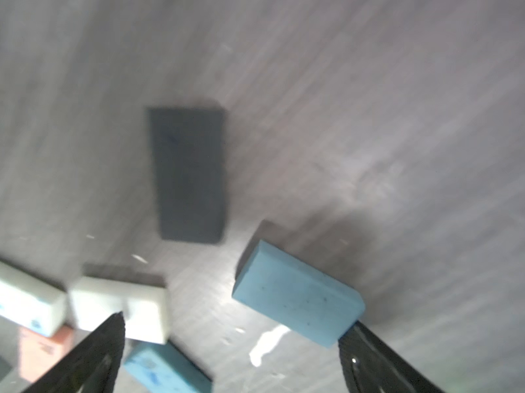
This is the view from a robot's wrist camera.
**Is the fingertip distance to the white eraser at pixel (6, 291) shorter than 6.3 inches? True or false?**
True.

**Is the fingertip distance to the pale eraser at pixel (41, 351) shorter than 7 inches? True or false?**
True.

